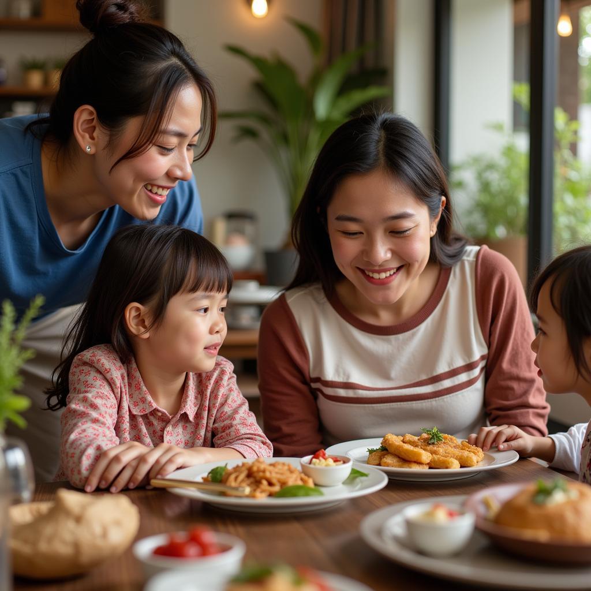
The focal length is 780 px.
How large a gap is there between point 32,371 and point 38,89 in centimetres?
349

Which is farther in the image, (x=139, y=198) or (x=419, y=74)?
(x=419, y=74)

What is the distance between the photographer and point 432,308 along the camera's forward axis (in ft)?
6.02

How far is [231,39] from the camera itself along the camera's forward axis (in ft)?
18.4

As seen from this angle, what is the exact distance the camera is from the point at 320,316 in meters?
1.87

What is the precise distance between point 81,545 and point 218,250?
0.91 metres

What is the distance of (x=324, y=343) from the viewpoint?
1.82 meters

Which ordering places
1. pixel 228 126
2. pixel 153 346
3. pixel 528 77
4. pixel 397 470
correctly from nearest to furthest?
1. pixel 397 470
2. pixel 153 346
3. pixel 528 77
4. pixel 228 126

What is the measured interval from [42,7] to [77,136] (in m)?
4.27

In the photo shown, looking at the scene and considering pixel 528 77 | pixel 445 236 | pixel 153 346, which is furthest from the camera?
pixel 528 77

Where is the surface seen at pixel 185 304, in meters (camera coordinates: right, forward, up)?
(-0.22, 1.59, -0.02)

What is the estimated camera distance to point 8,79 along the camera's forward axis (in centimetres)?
565

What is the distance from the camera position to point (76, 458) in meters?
1.31

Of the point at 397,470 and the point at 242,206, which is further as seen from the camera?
the point at 242,206

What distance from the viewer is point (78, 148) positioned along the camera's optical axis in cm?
190

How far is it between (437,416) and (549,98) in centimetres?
202

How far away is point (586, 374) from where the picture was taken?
52.9 inches

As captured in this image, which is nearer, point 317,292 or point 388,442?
point 388,442

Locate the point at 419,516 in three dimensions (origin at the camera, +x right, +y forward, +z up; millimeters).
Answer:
(148, 929, -262)

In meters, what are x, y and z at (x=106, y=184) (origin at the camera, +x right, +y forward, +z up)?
(-0.44, 1.84, 0.26)

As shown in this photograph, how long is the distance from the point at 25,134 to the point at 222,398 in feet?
2.75

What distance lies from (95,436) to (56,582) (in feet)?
1.57

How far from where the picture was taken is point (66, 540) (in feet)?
2.85
